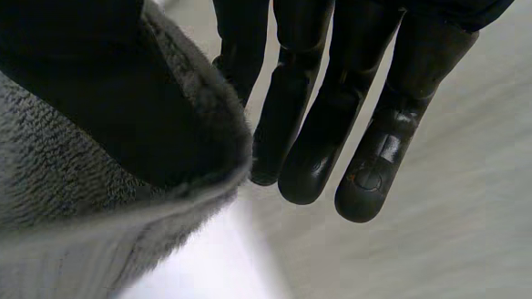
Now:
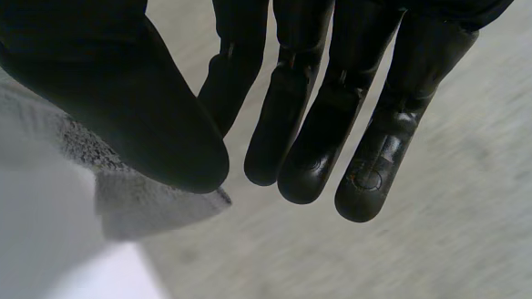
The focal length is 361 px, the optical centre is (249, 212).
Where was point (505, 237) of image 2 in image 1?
out of view
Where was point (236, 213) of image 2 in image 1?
[408, 279]
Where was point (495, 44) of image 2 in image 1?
out of view
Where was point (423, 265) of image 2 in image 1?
out of view
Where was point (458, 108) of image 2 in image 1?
out of view
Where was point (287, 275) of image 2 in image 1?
out of view
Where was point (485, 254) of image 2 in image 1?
out of view
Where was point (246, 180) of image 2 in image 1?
[421, 242]
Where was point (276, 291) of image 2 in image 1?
out of view
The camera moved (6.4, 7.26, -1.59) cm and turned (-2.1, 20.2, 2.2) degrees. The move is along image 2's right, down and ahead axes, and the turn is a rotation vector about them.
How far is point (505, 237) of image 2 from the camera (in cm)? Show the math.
Match in image 1: out of view, so can't triangulate
Depth ≈ 55.1 cm
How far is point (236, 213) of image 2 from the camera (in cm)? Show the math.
Match in image 1: (408, 279)
Lens distortion: small
With the camera's turn undone = (408, 279) rotated by (2.1, -20.2, -2.2) degrees = (273, 257)
Shift in y = 257 - 213 = 44 px
Pixels from centre = 257 - 212 = 45 px
Depth = (focal length · move down - pixels from centre · move ahead) / shift = (361 · 7.26 - 45 · (-1.59)) / 44 = (2620.86 - (-71.55)) / 44 = 2692.41 / 44 = 61.2 cm
